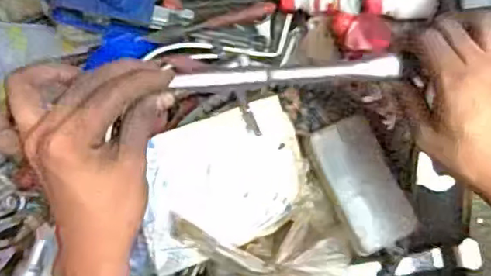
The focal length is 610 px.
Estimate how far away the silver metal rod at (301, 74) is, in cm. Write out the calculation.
Opposite edges: (169, 88), (405, 66)
Real span ≈ 17.8 cm
Span in pixels = √((405 - 169)² + (88 - 66)²) = 237 px
Depth = focal length · real span / span in pixels = 610 · 17.8 / 237 = 45.8 cm
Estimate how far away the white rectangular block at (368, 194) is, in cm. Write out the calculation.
Opposite edges: (330, 124), (394, 249)
Real span ≈ 13.8 cm
Span in pixels = √((394 - 330)² + (249 - 124)²) = 140 px
Depth = focal length · real span / span in pixels = 610 · 13.8 / 140 = 60.1 cm
